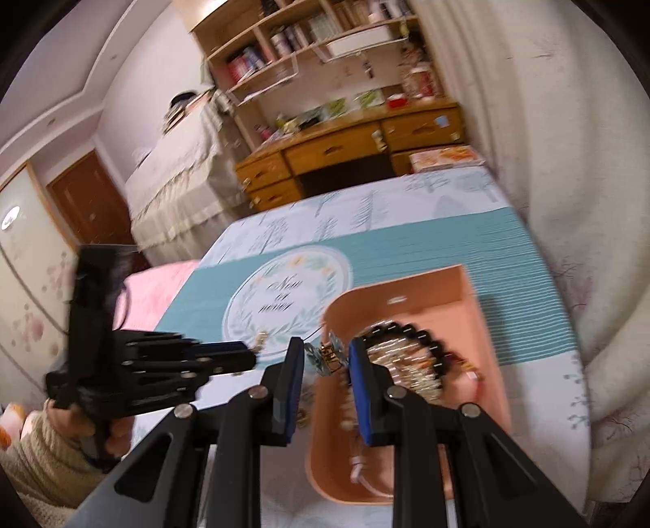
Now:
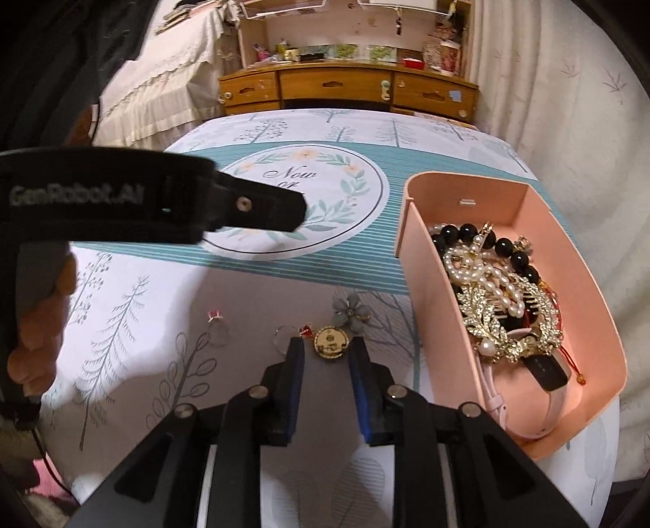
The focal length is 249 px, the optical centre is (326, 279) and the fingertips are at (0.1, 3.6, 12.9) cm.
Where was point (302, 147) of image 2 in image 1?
[294, 254]
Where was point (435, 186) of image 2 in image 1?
[358, 299]
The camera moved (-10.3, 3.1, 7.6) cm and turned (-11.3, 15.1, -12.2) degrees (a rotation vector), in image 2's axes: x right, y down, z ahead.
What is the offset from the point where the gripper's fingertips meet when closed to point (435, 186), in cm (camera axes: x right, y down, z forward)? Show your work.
Match in image 1: (358, 299)
Lens distortion: too large to triangulate
Estimated depth ≈ 15.1 cm
Right of the camera ≈ 7.5 cm
Down from the camera ≈ -6.4 cm
Offset = (right, down, depth) - fingertips = (7.5, -6.4, 15.1) - (0.1, 3.6, 12.9) = (7.4, -10.0, 2.2) cm
If I closed now, would that point be between the fingertips? no
